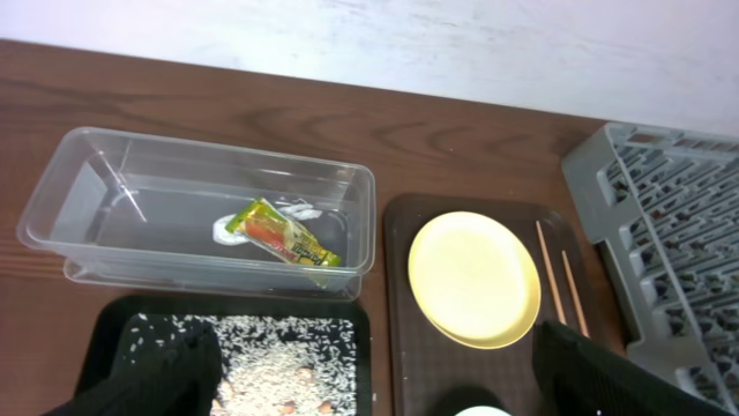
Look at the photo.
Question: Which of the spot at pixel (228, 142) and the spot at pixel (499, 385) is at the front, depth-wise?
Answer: The spot at pixel (499, 385).

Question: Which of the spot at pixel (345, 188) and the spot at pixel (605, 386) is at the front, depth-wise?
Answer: The spot at pixel (605, 386).

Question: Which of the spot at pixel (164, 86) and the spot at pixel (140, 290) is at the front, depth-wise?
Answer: The spot at pixel (140, 290).

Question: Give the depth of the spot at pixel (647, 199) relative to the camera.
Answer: 62.7 centimeters.

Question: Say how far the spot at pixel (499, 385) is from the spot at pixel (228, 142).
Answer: 47.3 centimeters.

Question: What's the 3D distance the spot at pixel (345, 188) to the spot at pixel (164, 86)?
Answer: 32.7 centimeters.

